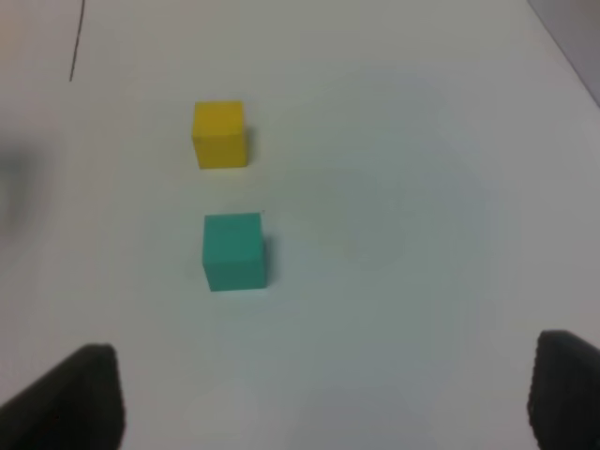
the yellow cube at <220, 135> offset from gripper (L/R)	0.056 m left
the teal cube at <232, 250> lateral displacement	0.040 m left
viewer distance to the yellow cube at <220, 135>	0.448 m
